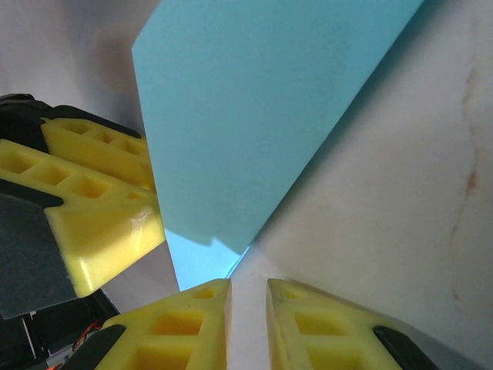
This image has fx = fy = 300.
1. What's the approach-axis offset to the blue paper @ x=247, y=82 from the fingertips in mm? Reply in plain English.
Along the gripper's pointing direction, the blue paper lies ahead of the fingertips by 8mm.
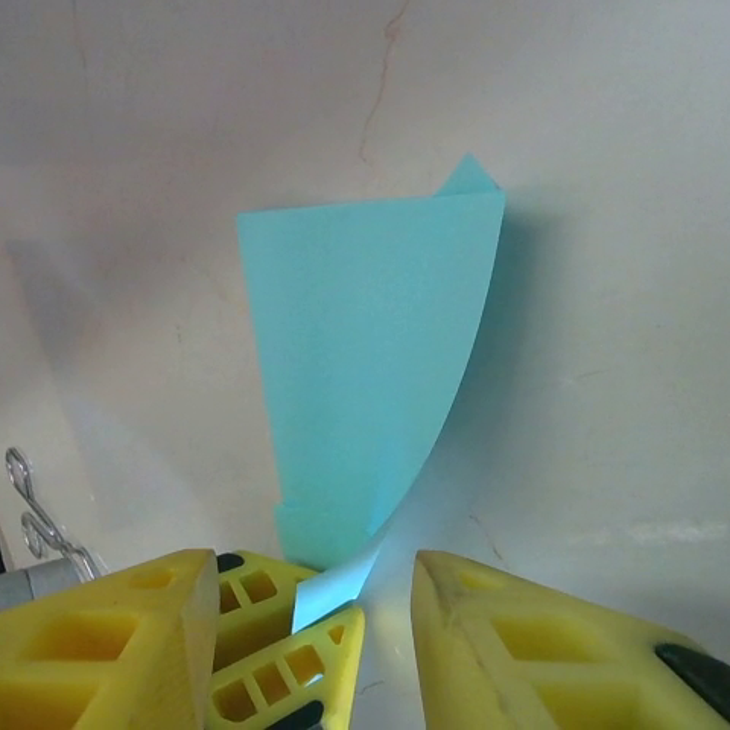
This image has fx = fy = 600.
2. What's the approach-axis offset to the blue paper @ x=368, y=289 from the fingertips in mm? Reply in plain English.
Along the gripper's pointing direction, the blue paper @ x=368, y=289 lies ahead of the fingertips by 85mm.
